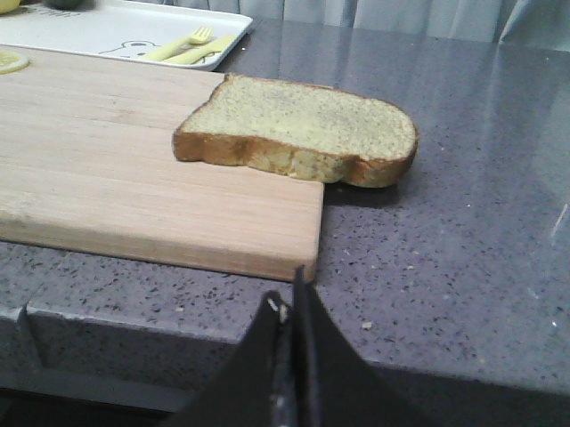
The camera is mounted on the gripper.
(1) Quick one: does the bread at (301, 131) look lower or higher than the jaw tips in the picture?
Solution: Higher.
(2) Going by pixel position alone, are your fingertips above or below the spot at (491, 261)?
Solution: Below.
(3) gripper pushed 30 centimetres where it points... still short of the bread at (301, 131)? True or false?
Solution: False.
